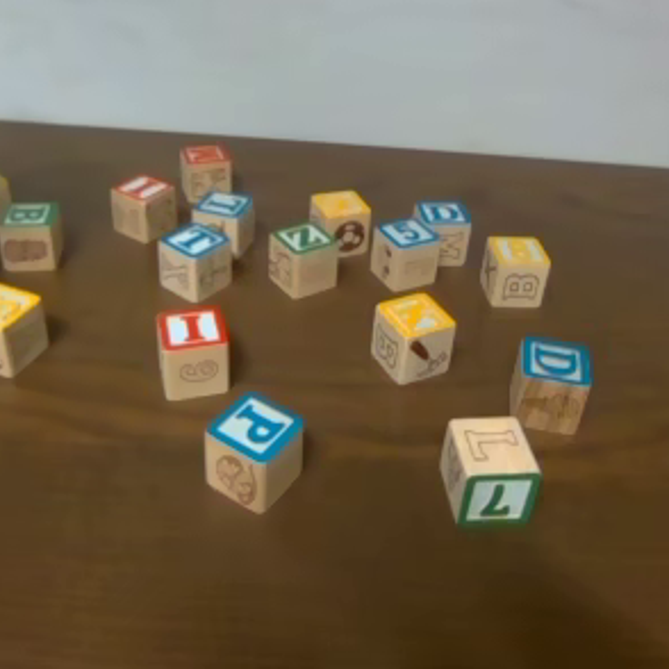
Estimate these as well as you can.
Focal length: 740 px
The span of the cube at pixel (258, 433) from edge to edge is 42 mm.
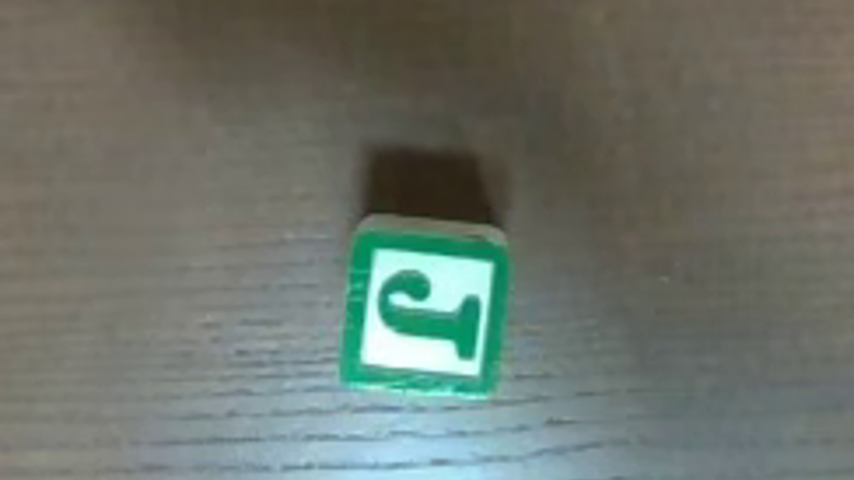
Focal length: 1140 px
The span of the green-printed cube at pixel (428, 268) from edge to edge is 30 mm.
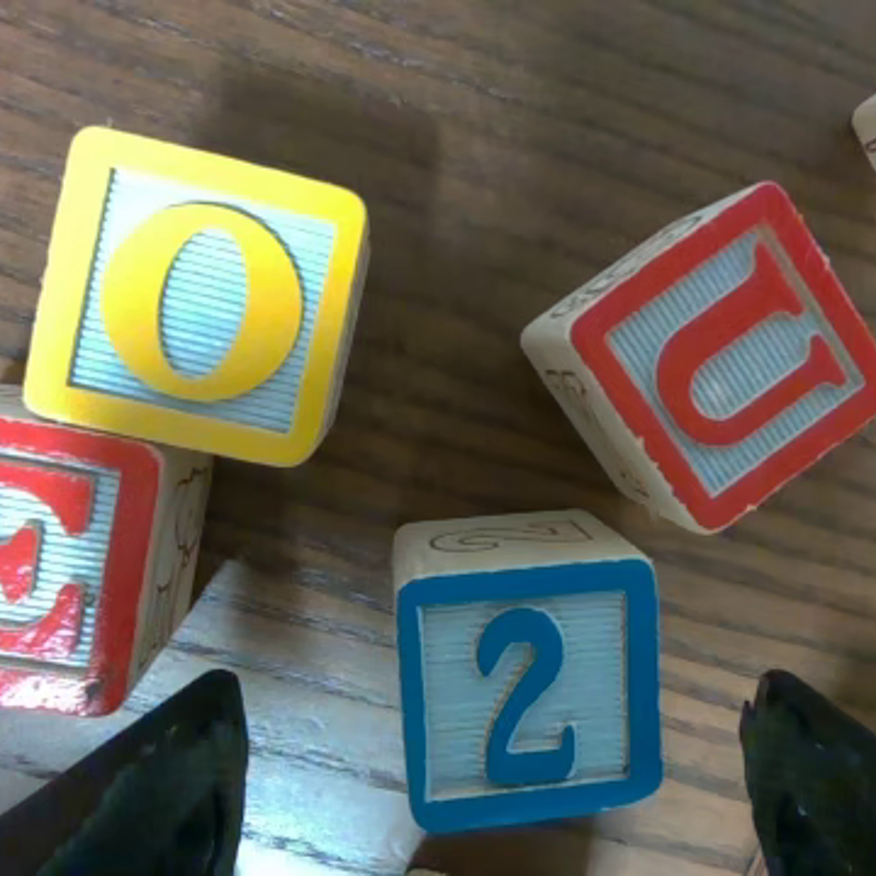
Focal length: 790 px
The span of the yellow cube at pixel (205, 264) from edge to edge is 30 mm.
